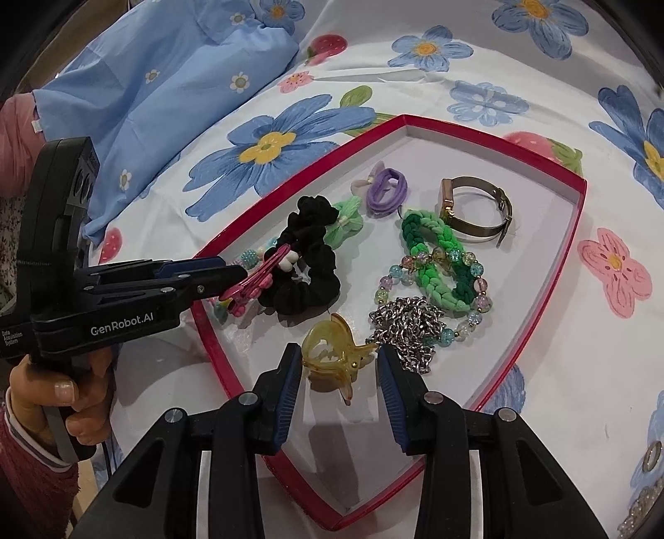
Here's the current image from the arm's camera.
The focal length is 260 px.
Give me the range from the camera to the spot at <357, 303>. Measure in millimeters. A rough figure will do. Answer in JSON. -> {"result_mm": 155}
Tell me how far into the scene the spot at <433, 180> sits, measured from the camera. Measure in millimeters. A rough figure will do. Answer in JSON. -> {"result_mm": 200}
how much further is the spot at <349, 186> than the spot at <370, 269> from the cam
Measure in millimeters. A rough figure will do. Answer in JSON. -> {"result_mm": 54}
